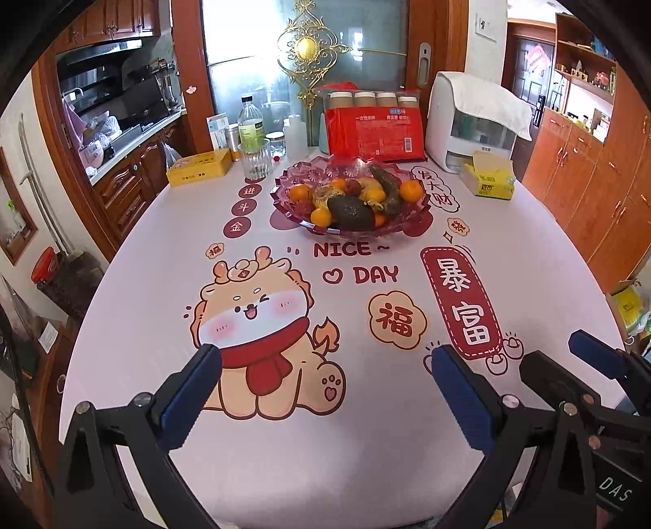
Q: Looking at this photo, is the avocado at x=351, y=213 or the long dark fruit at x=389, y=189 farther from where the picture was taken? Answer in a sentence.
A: Comparing the avocado at x=351, y=213 with the long dark fruit at x=389, y=189, the object at greater depth is the long dark fruit.
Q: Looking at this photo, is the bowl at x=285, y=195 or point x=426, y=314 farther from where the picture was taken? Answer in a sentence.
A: Comparing the bowl at x=285, y=195 with point x=426, y=314, the object at greater depth is the bowl at x=285, y=195.
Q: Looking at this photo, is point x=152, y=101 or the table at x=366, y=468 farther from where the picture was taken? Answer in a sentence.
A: Comparing point x=152, y=101 with the table at x=366, y=468, the object at greater depth is point x=152, y=101.
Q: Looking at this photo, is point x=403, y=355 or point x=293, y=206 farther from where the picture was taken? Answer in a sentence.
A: Comparing point x=403, y=355 with point x=293, y=206, the object at greater depth is point x=293, y=206.
